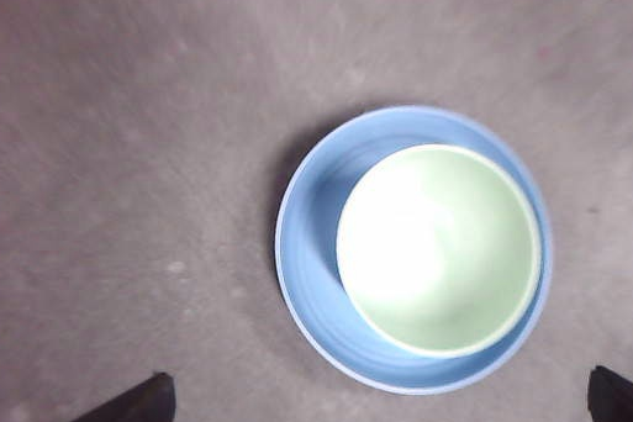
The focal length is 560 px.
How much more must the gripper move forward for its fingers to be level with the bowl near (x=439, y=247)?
282 mm
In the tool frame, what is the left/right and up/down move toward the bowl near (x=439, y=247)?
right by 40 mm; down by 71 mm
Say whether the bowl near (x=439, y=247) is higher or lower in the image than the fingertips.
higher
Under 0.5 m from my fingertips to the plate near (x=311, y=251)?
yes
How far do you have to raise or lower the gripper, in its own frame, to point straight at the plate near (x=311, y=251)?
down by 65 mm
